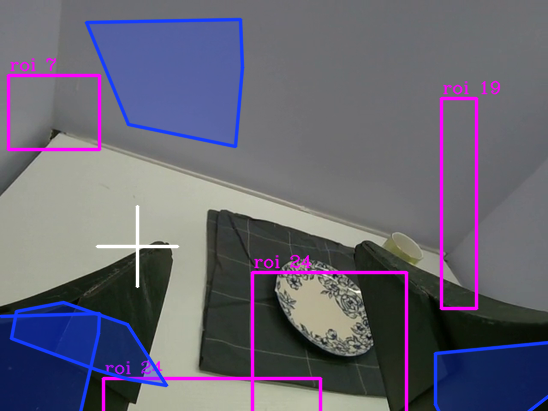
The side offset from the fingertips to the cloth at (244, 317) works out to 4.5 cm left.
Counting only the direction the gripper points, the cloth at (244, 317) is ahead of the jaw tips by 12.2 cm.
